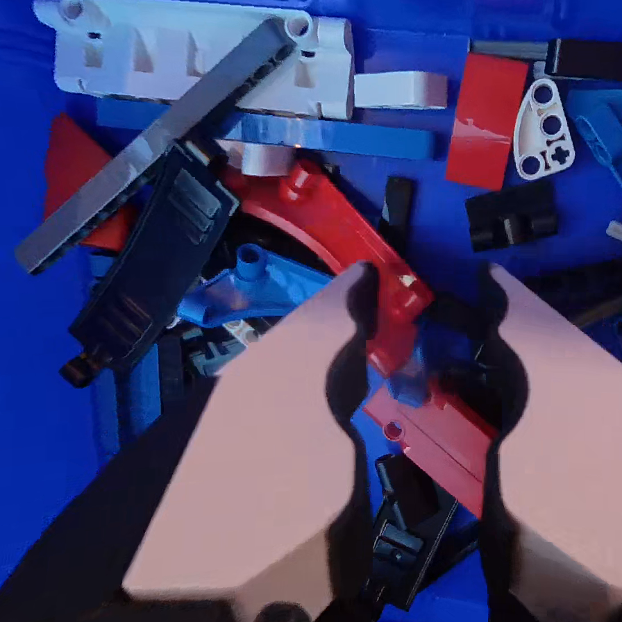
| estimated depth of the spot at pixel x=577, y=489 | 3 inches. |
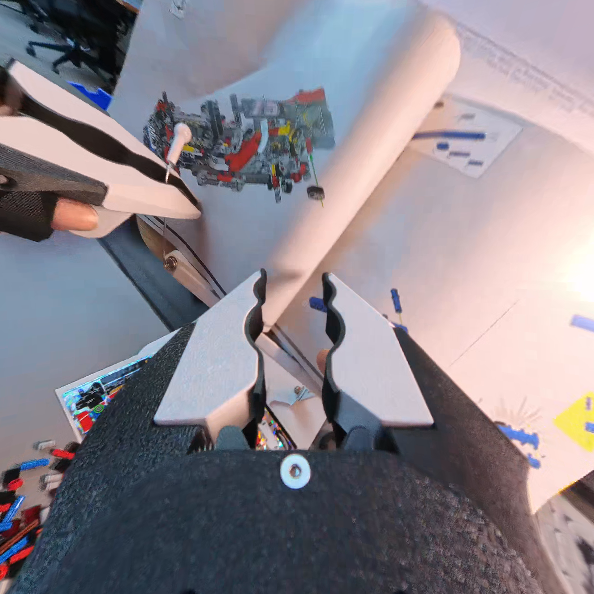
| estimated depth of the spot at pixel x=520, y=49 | 6 inches. |
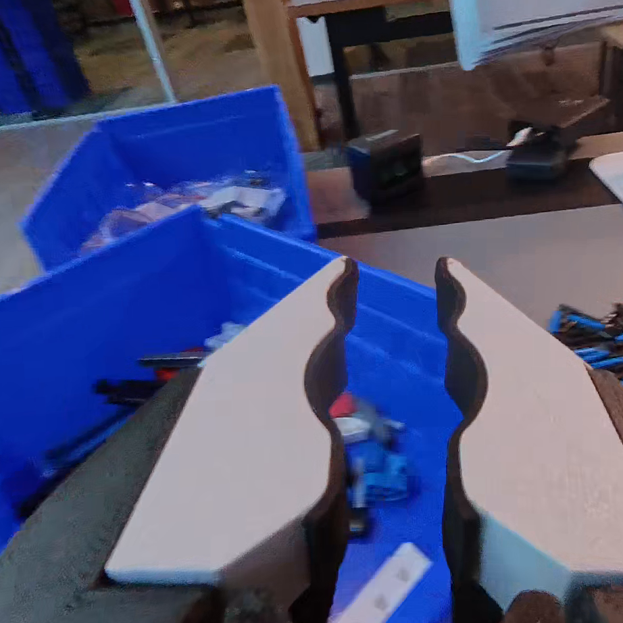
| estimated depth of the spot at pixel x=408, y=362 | 12 inches. |
